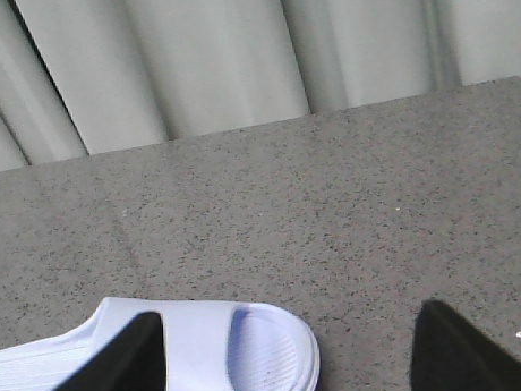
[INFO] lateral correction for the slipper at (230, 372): Left
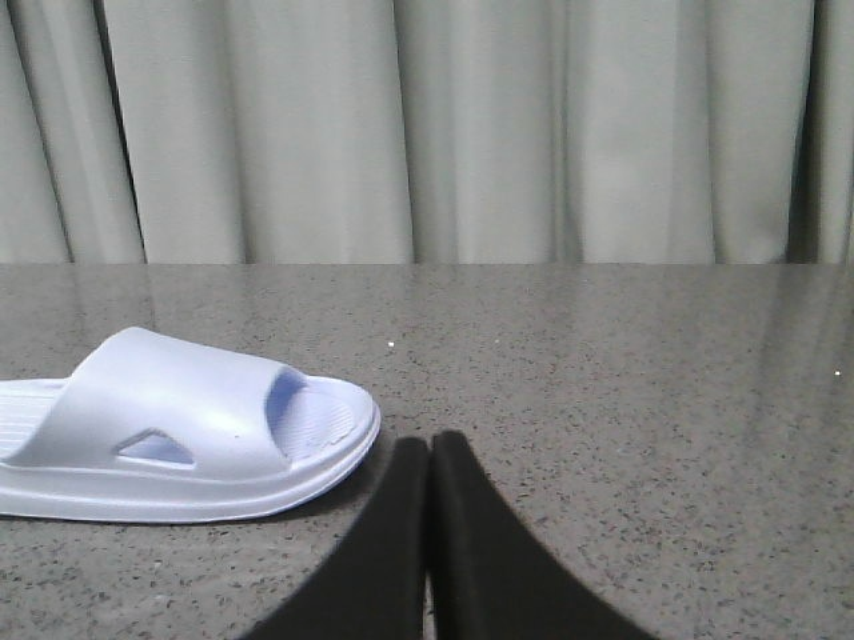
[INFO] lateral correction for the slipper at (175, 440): Left
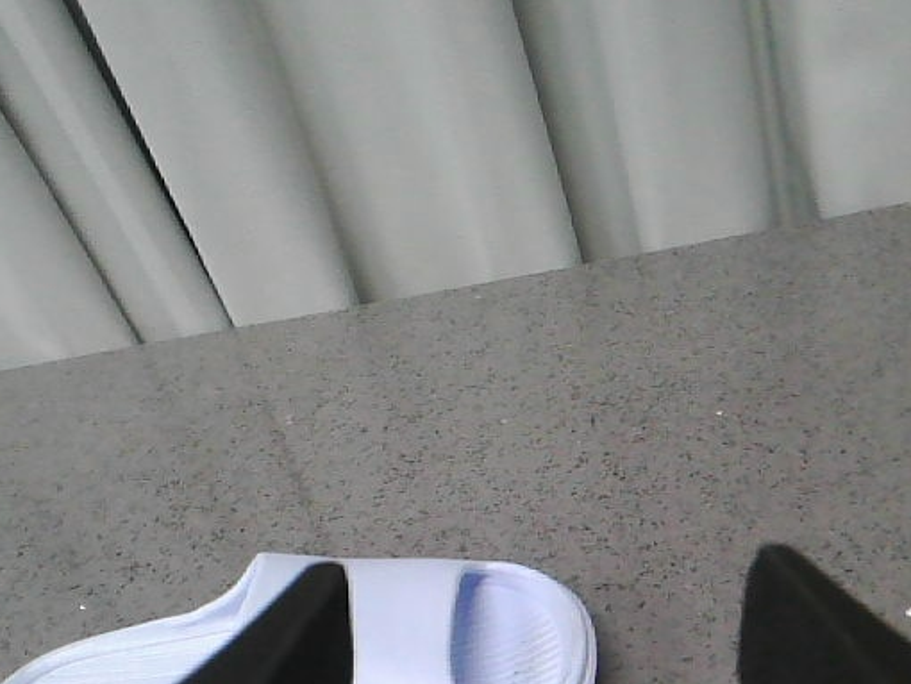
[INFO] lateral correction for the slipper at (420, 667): Left
